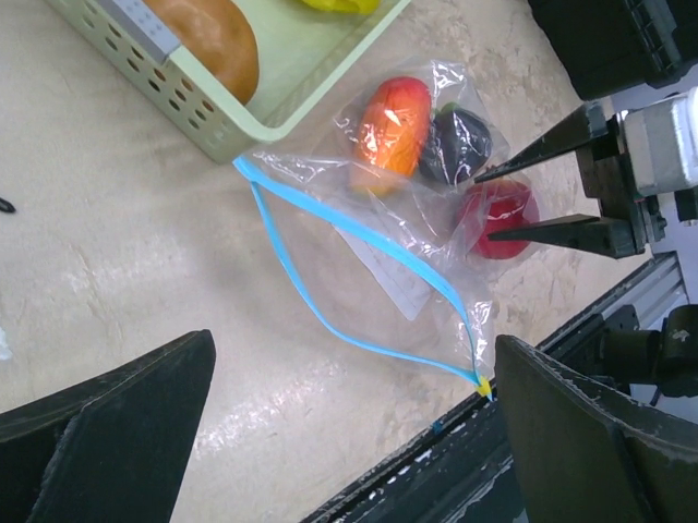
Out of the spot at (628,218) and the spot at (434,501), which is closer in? The spot at (628,218)
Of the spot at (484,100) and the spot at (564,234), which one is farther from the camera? The spot at (484,100)
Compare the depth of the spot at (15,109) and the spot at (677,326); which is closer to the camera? The spot at (15,109)
